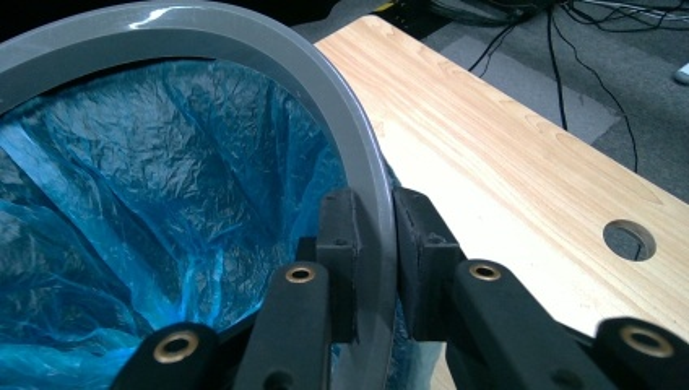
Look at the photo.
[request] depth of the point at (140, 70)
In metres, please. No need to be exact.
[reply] approximately 0.19 metres
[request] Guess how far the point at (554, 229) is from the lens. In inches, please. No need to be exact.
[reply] approximately 16 inches
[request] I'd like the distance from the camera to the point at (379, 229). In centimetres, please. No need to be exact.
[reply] approximately 10 centimetres
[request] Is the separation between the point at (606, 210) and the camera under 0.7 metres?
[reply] yep
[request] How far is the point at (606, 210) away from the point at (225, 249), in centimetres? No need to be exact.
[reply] approximately 42 centimetres
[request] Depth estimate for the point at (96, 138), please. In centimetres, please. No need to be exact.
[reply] approximately 19 centimetres
